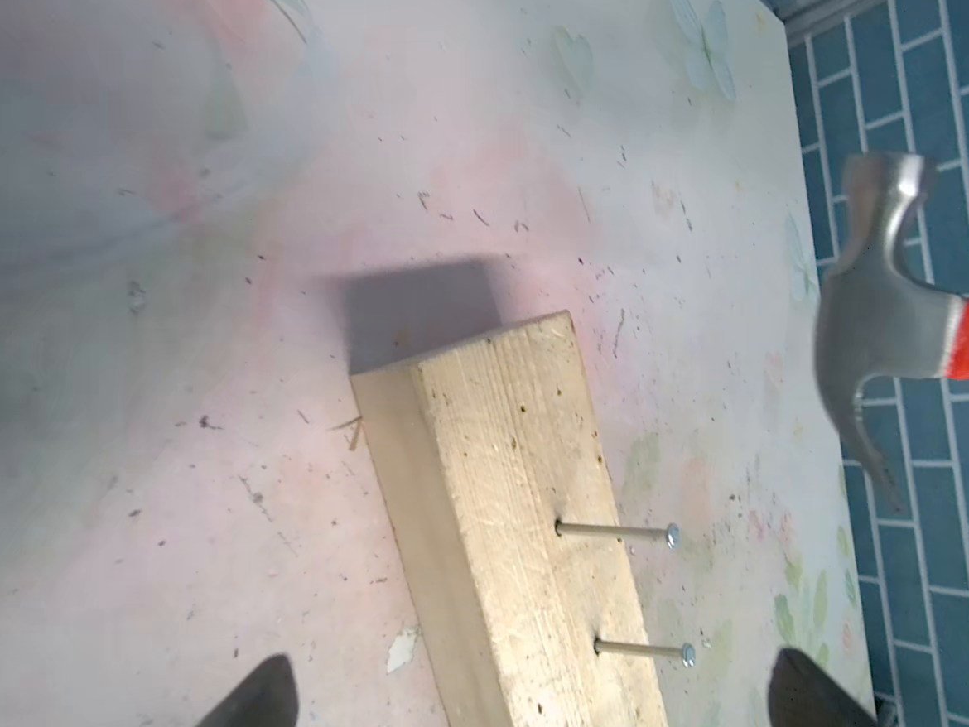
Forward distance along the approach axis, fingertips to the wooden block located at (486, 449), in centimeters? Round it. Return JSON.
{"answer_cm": 9}
